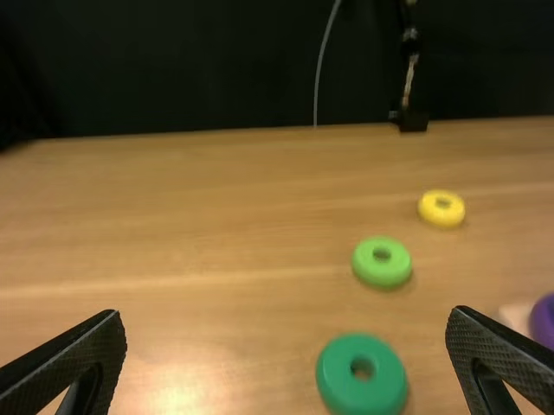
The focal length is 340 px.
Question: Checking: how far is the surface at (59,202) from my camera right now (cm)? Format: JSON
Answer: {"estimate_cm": 41.6}

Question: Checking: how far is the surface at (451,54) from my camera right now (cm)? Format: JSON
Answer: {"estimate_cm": 63.8}

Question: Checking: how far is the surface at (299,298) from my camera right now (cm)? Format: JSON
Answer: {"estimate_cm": 28.5}

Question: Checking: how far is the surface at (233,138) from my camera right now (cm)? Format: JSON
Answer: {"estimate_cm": 57.0}

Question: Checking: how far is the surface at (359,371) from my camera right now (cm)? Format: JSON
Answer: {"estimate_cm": 22.2}

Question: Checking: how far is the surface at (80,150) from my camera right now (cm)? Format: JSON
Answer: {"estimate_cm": 54.4}

